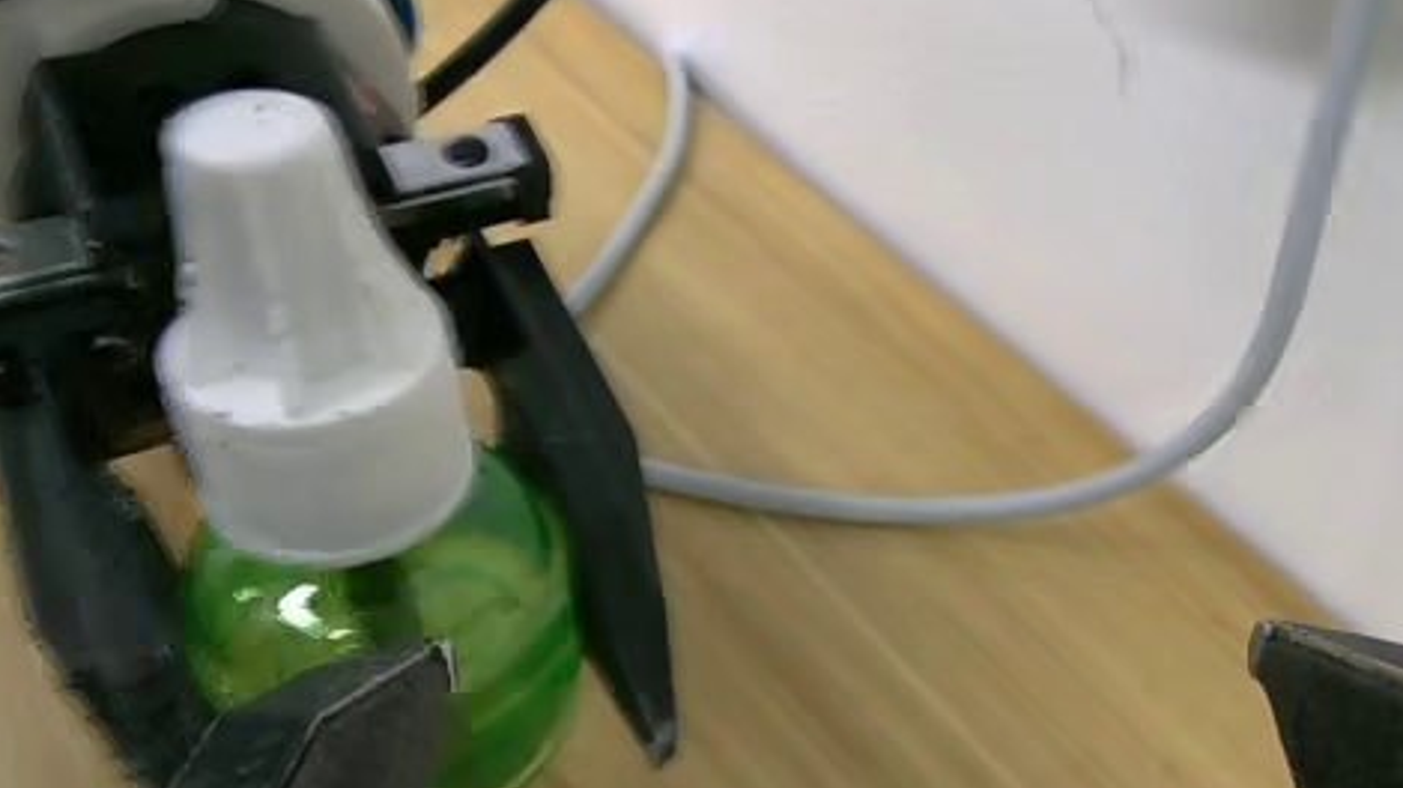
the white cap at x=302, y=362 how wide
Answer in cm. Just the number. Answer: 2.7
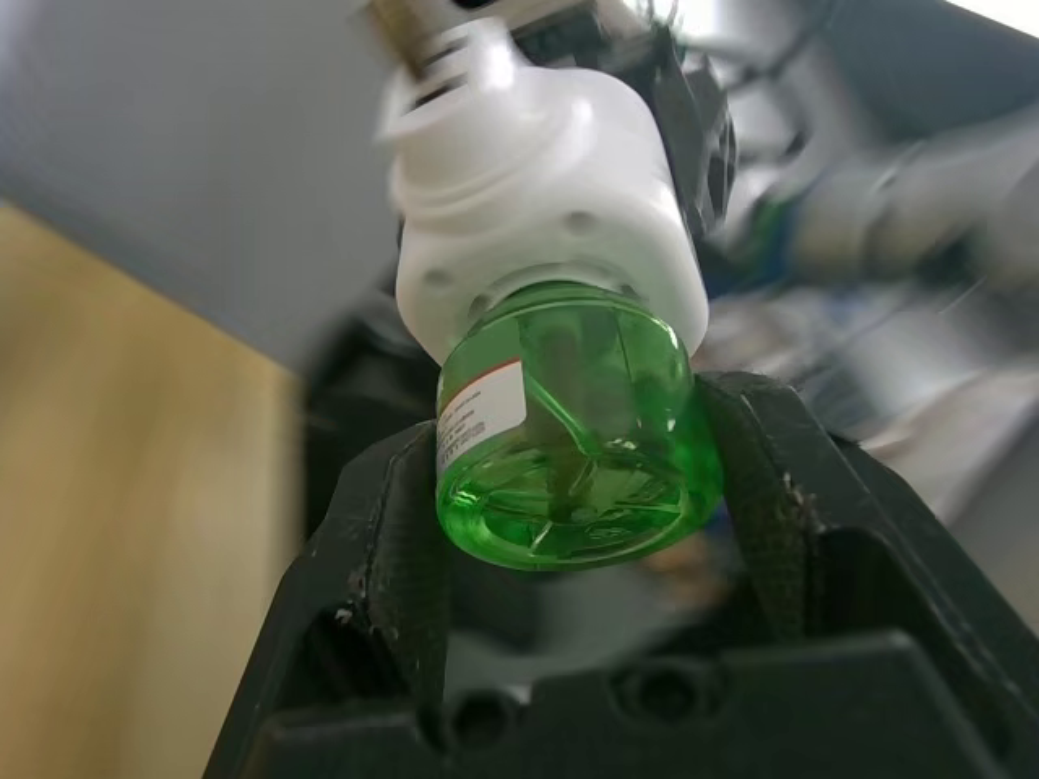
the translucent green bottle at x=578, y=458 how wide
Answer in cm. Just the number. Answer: 4.0
